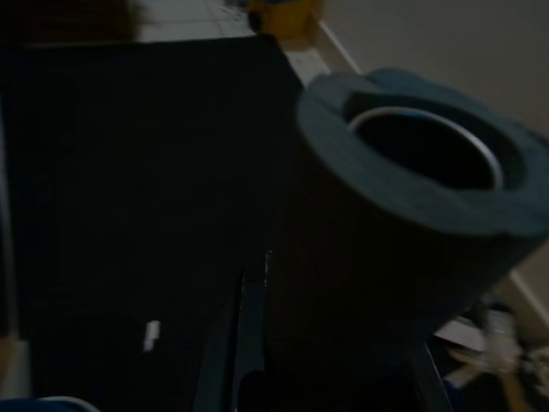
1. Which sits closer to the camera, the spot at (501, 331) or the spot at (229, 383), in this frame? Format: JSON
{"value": "spot at (229, 383)"}
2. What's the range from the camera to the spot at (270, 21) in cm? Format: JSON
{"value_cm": 119.1}
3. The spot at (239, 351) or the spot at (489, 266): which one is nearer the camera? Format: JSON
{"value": "spot at (489, 266)"}
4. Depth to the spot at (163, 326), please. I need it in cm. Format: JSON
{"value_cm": 69.8}
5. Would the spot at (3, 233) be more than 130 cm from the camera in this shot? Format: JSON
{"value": false}
